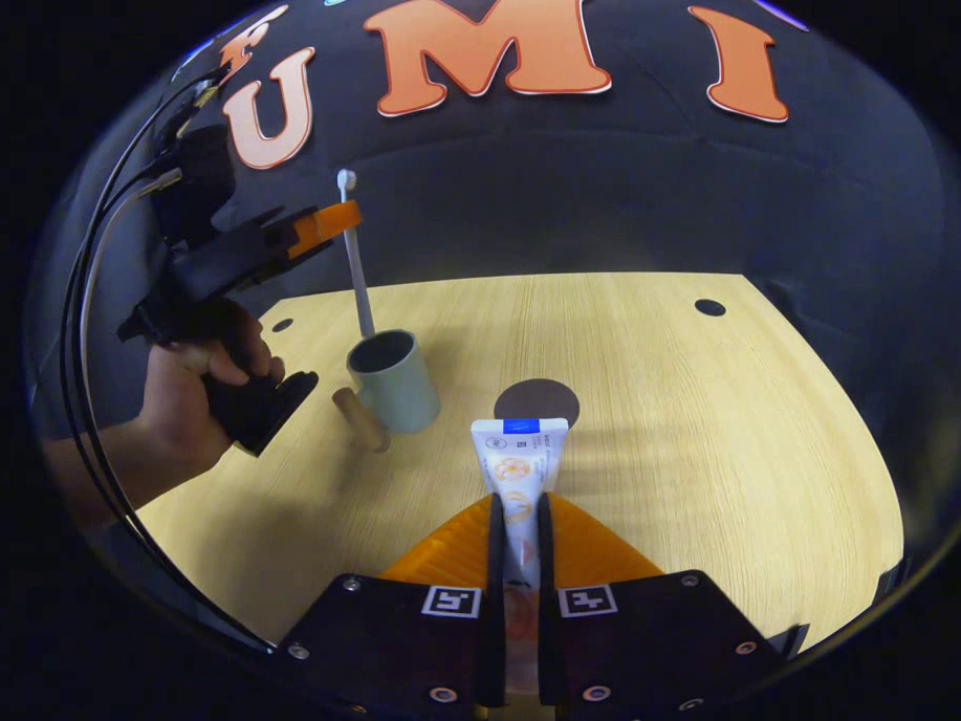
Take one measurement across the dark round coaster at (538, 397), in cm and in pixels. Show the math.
Actual span ≈ 8.7 cm
Opposite edges: (499, 396), (578, 405)
Span in the image = √((578 − 499)² + (405 − 396)²) = 80 px
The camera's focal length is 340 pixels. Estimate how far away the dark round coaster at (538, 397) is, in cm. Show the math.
Depth = focal length × actual span ÷ span in the image = 340 × 8.7 ÷ 80 = 37.0 cm
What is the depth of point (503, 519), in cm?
12.4
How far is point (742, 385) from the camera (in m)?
0.334
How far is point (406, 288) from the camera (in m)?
0.622
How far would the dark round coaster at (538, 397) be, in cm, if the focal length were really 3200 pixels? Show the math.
Depth = focal length × actual span ÷ span in the image = 3200 × 8.7 ÷ 80 = 348.0 cm
